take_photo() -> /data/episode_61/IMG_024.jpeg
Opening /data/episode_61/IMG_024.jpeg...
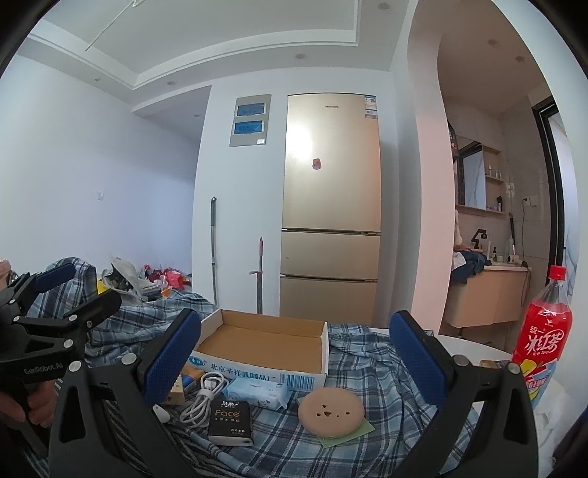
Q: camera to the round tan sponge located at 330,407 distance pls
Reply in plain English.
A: The range from the camera to the round tan sponge located at 330,407 is 22.2 cm.
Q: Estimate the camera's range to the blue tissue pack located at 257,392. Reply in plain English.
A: The blue tissue pack located at 257,392 has a depth from the camera of 24.1 cm.
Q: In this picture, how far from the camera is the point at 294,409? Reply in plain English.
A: The point at 294,409 lies at roughly 24.3 cm from the camera.
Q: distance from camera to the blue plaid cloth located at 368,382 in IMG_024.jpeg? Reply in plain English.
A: The estimated depth of the blue plaid cloth located at 368,382 in IMG_024.jpeg from the camera is 29.5 cm.
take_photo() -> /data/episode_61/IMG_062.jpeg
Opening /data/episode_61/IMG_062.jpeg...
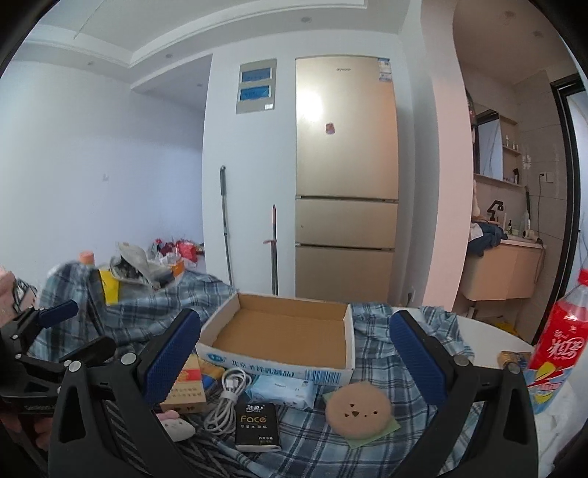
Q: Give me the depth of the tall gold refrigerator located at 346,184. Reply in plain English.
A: The camera's distance to the tall gold refrigerator located at 346,184 comes out to 106.0 cm.
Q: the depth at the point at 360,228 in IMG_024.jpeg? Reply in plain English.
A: From the lens, the point at 360,228 in IMG_024.jpeg is about 112.5 cm away.
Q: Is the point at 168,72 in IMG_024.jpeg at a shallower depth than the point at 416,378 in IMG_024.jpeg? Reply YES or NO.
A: NO
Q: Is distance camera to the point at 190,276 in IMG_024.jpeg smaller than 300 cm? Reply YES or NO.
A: NO
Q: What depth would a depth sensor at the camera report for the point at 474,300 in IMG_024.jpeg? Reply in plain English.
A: The camera sees the point at 474,300 in IMG_024.jpeg at a depth of 106.2 cm.
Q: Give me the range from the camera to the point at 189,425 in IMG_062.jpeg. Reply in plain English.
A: The depth of the point at 189,425 in IMG_062.jpeg is 15.8 cm.
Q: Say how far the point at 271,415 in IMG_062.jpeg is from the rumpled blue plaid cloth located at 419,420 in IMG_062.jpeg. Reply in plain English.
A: As the crow flies, the point at 271,415 in IMG_062.jpeg to the rumpled blue plaid cloth located at 419,420 in IMG_062.jpeg is 18.4 cm.
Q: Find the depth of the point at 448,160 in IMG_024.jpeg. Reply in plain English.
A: The depth at the point at 448,160 in IMG_024.jpeg is 106.3 cm.
